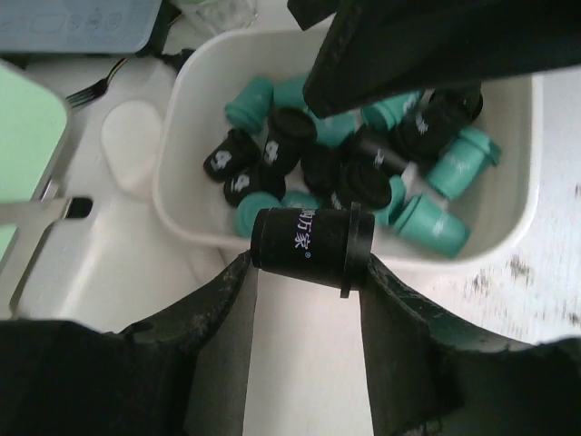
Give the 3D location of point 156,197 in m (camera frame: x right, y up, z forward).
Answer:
(-0.095, 0.016, 0.250)

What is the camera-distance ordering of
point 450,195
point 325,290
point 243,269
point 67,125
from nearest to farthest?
point 243,269 → point 450,195 → point 325,290 → point 67,125

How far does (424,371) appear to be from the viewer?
0.218 feet

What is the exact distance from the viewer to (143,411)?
0.162ft

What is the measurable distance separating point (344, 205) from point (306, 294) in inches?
3.32

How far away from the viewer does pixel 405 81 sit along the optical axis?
0.10 m

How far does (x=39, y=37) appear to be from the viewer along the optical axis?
0.35m

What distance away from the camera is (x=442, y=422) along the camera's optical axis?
0.06 metres

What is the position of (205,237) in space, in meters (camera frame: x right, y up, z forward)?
(-0.055, -0.011, 0.228)

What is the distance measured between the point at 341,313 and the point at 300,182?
104 millimetres

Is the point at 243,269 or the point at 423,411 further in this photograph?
the point at 243,269

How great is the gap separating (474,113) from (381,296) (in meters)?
0.20

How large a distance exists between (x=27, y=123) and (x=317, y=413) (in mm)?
329

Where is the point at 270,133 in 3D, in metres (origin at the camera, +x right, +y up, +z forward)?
(-0.014, 0.058, 0.239)

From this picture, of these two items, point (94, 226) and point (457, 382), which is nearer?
point (457, 382)

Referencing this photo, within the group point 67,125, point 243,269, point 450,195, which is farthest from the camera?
point 67,125

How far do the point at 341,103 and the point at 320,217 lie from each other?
1.58 inches

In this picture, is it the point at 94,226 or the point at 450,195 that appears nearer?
the point at 450,195

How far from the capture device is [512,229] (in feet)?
0.60

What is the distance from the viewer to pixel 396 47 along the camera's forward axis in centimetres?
9.4

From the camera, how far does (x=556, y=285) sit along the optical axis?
0.22 metres

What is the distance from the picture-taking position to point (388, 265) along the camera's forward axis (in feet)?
0.65

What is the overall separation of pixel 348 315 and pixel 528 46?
0.20m
